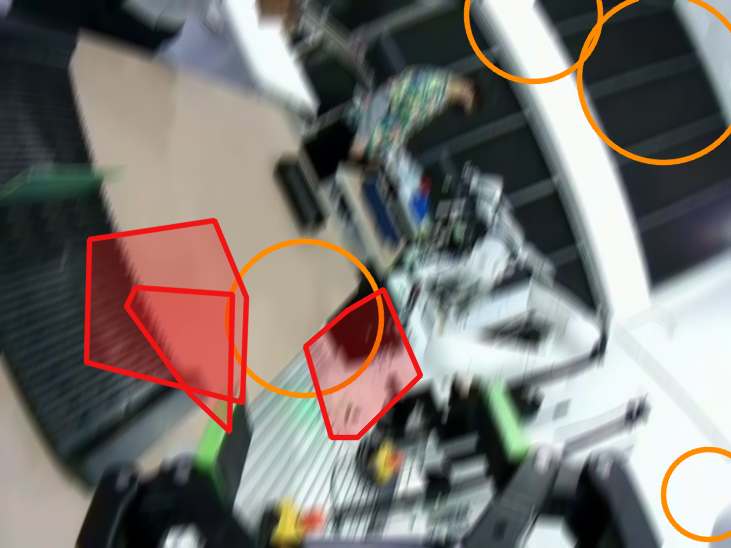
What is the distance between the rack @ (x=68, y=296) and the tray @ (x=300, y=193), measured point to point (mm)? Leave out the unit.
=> 745
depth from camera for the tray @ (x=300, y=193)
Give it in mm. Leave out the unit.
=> 999
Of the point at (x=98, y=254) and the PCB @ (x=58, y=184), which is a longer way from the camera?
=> point at (x=98, y=254)
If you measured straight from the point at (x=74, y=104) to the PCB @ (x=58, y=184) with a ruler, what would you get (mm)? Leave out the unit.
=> 149
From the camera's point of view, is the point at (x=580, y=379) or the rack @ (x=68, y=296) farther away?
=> point at (x=580, y=379)
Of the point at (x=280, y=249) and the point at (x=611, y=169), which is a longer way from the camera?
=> point at (x=611, y=169)
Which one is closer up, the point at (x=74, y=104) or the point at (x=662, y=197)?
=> point at (x=74, y=104)
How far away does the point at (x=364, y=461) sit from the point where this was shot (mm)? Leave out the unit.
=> 1073
